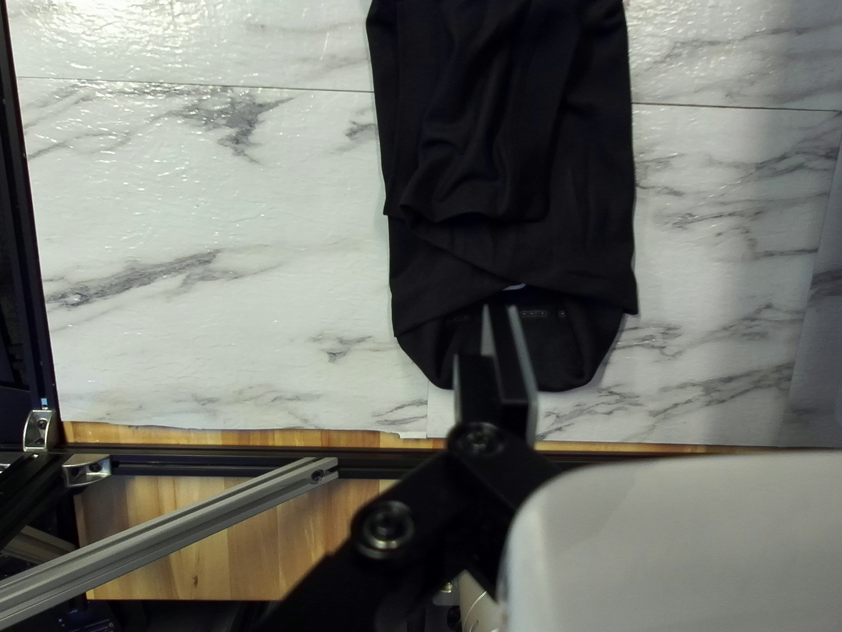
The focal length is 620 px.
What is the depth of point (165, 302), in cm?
49.0
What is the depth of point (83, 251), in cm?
47.7
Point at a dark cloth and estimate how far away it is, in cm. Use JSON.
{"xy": [500, 71], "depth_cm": 41.4}
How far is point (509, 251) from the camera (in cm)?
44.8
